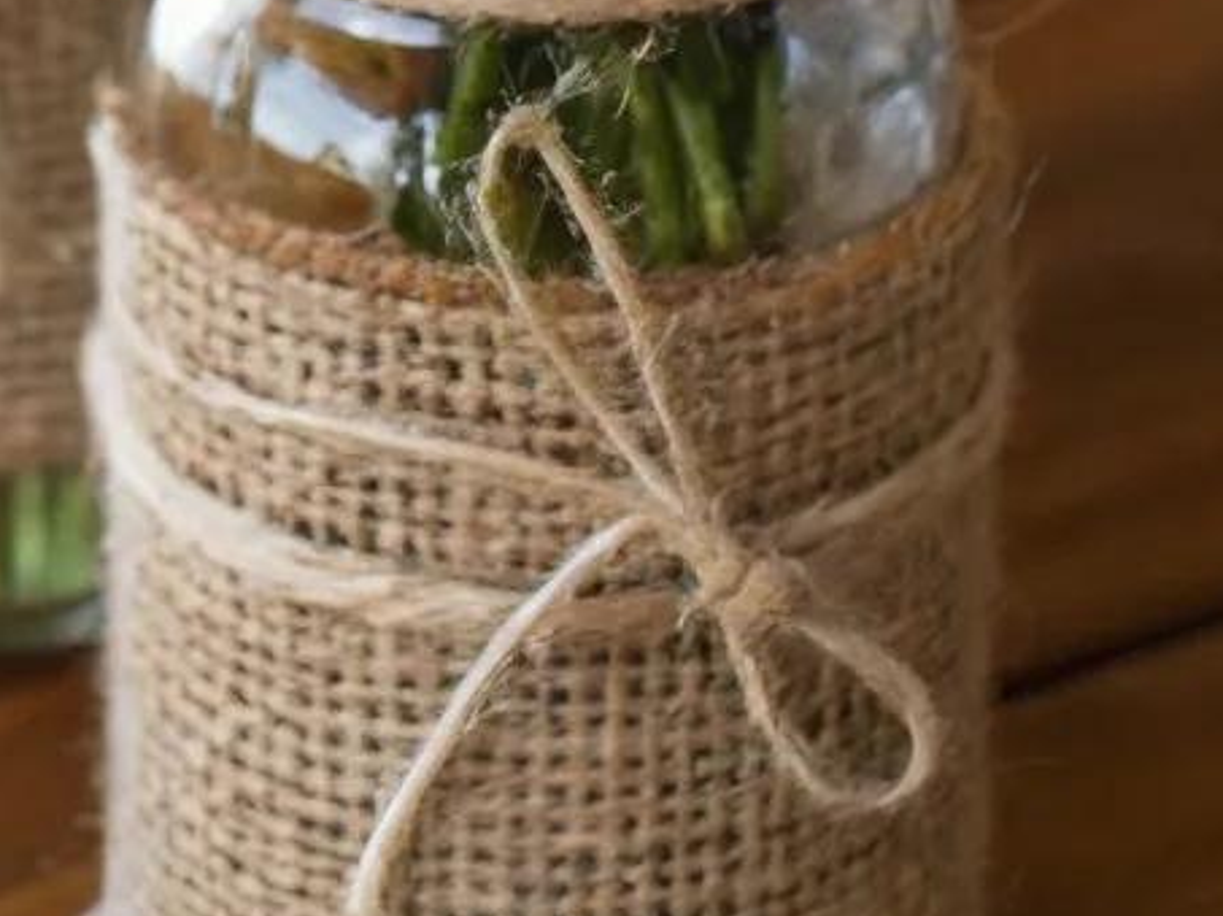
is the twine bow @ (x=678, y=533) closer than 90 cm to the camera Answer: yes
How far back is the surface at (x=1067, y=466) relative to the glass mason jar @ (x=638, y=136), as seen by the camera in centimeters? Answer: 17.4 cm
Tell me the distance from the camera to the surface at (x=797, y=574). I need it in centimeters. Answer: 71.7 cm
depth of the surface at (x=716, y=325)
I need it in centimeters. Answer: 71.4 cm
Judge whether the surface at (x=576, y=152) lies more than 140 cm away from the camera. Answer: no
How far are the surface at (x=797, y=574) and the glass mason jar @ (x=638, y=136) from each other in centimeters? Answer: 4.7 cm
